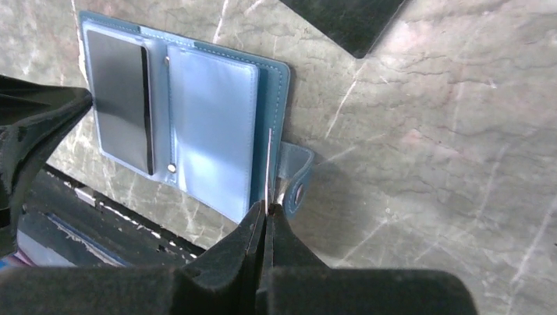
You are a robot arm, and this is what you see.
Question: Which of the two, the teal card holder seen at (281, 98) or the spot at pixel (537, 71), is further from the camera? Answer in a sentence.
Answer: Looking at the teal card holder seen at (281, 98) and the spot at pixel (537, 71), the one further back is the teal card holder seen at (281, 98).

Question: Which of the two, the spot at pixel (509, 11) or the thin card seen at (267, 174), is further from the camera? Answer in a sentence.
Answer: Looking at the spot at pixel (509, 11) and the thin card seen at (267, 174), the one further back is the thin card seen at (267, 174).

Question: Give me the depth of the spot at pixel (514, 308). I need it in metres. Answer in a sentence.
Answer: Measured from the camera, the spot at pixel (514, 308) is 0.152 m away.

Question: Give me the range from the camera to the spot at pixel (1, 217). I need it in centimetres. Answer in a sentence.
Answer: The spot at pixel (1, 217) has a depth from the camera of 15.2 cm.

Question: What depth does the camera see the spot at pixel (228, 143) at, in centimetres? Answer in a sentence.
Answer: In this image, the depth of the spot at pixel (228, 143) is roughly 19.1 cm.

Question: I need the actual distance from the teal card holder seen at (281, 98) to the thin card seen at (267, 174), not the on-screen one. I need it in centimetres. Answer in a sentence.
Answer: From the teal card holder seen at (281, 98) to the thin card seen at (267, 174) it is 4.1 cm.

